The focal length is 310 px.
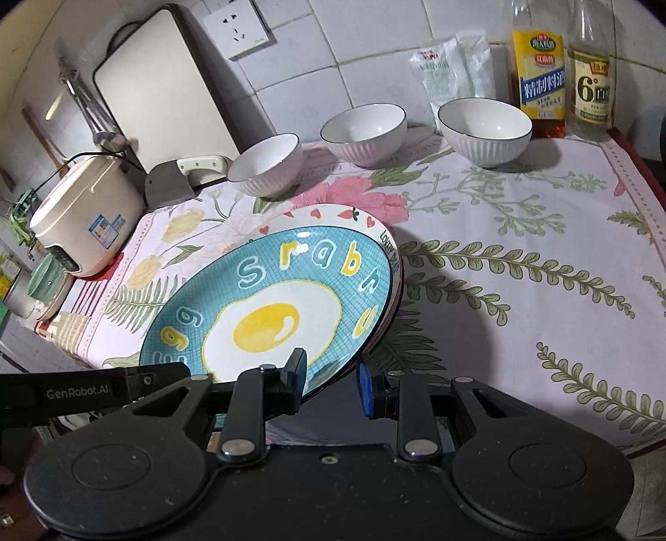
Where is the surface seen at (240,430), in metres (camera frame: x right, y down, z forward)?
(-0.020, 0.032, 0.063)

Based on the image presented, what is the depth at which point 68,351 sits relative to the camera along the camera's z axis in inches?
18.64

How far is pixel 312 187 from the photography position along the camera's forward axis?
416mm

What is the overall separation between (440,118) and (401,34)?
0.154 m

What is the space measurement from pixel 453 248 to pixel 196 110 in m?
0.468

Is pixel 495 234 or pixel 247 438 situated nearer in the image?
pixel 247 438

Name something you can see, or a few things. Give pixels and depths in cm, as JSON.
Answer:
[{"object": "white packet", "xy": [454, 67], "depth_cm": 31.2}, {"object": "cream rice cooker", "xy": [83, 217], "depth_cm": 47.2}, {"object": "cutting board", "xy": [162, 96], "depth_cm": 42.2}]

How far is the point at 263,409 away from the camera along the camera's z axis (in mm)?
75

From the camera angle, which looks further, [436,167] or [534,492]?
[436,167]

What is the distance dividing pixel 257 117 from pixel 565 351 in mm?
558

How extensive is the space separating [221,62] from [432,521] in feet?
1.901

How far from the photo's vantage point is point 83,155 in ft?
1.503

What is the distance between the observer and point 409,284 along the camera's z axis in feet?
0.895

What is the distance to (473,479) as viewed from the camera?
4.4cm

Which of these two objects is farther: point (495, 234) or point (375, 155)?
point (375, 155)

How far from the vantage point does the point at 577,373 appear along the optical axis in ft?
0.558

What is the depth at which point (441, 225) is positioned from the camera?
300 millimetres

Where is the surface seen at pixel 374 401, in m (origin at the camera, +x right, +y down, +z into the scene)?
(0.015, 0.036, 0.095)
